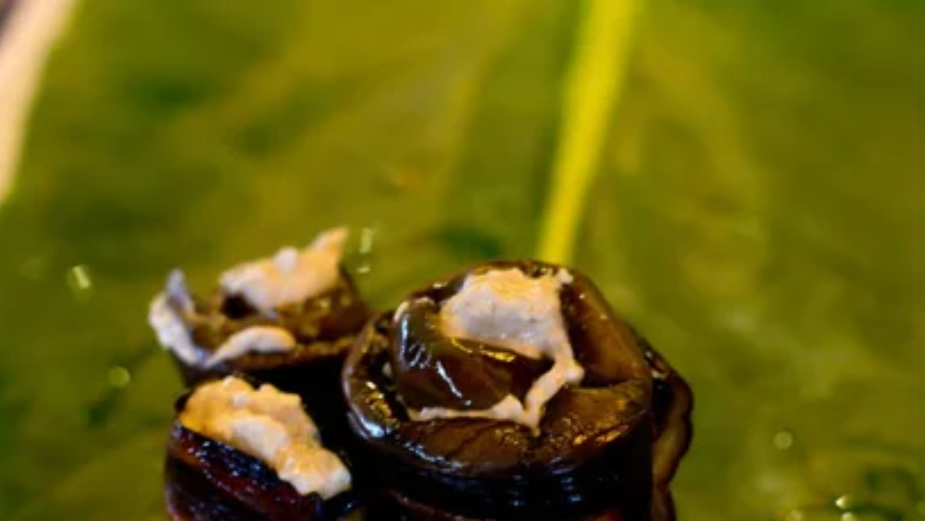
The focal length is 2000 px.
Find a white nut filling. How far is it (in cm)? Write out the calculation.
Pixel: (512, 331)
Opposite edges: (510, 269), (517, 422)
Apparent size = sqrt((517 - 510)**2 + (422 - 269)**2) = 153 px
True size ~ 1.7 cm
Distance = focal length * true size / apparent size = 2000 * 1.7 / 153 = 22.2 cm
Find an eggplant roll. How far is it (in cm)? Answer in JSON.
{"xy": [521, 490], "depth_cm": 21.5}
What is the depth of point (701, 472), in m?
0.285
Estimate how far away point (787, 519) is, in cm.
27.6
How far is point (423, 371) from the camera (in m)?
0.220
